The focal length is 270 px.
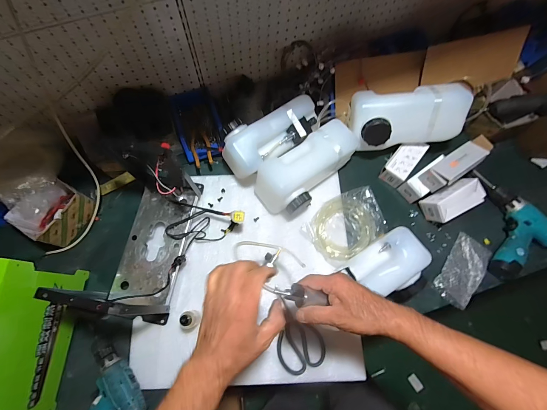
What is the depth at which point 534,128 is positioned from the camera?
75.2 cm

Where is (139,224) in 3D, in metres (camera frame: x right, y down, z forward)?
(-0.329, 0.048, 0.650)

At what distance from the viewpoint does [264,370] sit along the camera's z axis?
0.595m

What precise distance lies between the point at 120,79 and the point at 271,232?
524 millimetres

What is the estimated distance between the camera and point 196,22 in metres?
0.592

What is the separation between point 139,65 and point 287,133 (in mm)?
383

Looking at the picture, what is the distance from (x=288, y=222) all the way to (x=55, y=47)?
624 mm

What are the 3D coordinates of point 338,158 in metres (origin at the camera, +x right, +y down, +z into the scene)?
(0.151, -0.107, 0.650)

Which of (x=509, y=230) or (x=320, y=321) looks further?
(x=509, y=230)

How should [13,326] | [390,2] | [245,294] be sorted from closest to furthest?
1. [245,294]
2. [13,326]
3. [390,2]

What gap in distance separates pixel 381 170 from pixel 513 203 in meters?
0.322

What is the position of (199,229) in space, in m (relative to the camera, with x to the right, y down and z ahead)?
(-0.188, 0.063, 0.679)

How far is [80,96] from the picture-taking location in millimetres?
650

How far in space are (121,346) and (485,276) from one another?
868 millimetres

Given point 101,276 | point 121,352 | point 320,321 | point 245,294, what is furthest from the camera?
point 101,276

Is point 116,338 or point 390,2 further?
point 390,2

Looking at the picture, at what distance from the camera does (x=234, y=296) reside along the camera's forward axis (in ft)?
1.110

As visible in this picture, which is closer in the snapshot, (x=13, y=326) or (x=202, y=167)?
(x=13, y=326)

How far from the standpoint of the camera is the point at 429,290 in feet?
2.238

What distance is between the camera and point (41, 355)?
51.0cm

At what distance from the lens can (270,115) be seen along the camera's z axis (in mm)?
657

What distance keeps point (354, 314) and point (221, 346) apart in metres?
0.181

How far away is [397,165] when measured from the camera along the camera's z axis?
0.727 metres
